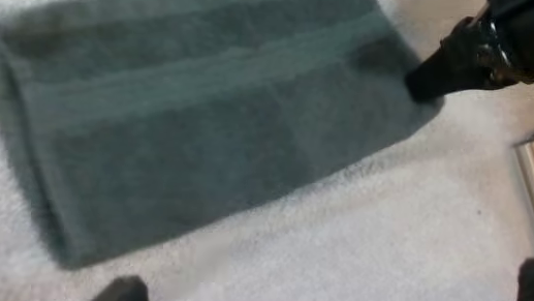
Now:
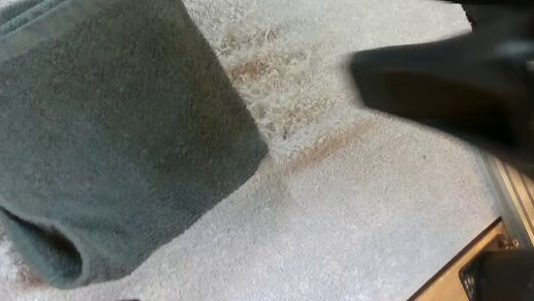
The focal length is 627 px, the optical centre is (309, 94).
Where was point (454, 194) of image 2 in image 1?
[505, 257]
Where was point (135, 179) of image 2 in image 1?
[198, 190]
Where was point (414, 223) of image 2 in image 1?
[461, 280]
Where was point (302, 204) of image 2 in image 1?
[352, 241]
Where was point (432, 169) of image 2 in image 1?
[485, 227]
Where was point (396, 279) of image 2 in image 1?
out of view
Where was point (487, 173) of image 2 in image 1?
out of view
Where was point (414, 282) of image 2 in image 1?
out of view
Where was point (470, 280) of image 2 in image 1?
out of view
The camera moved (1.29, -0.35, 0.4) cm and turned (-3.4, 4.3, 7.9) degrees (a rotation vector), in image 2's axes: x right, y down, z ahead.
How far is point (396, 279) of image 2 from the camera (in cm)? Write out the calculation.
Match in image 1: out of view, so can't triangulate
Depth ~ 46.6 cm
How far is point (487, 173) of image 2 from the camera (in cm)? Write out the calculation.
Match in image 1: out of view, so can't triangulate
Depth ~ 58.0 cm
